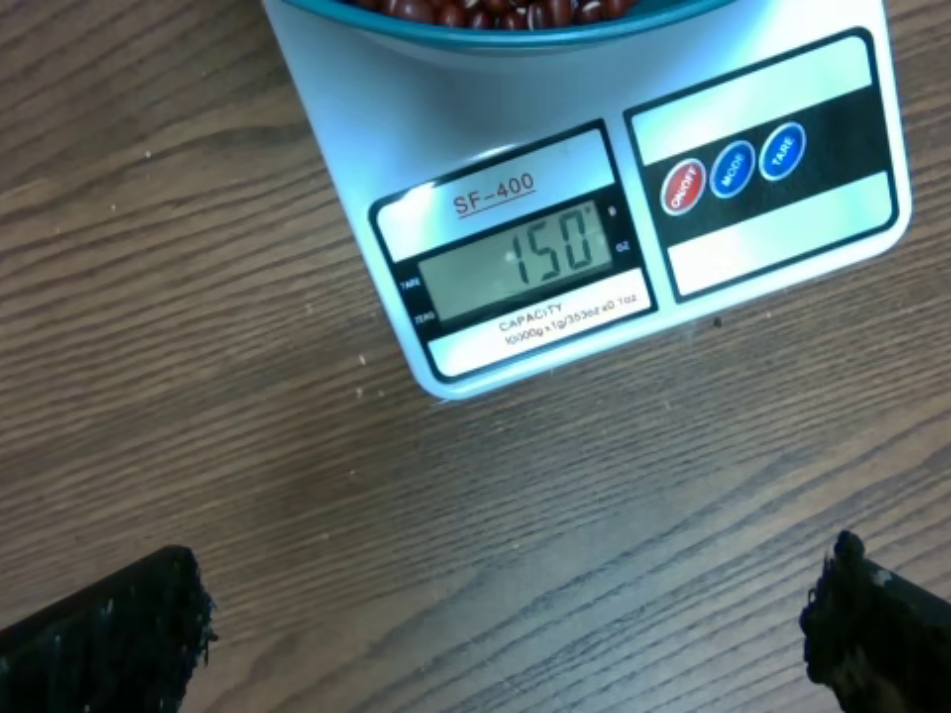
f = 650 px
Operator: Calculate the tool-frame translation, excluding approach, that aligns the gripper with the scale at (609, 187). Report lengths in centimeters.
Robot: 2.4 to the right, 3.6 up
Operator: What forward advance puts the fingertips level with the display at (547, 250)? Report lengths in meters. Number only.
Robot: 0.105
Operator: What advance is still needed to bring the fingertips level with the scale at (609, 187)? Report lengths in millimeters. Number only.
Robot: 109
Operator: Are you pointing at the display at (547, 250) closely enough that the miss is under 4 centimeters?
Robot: Yes
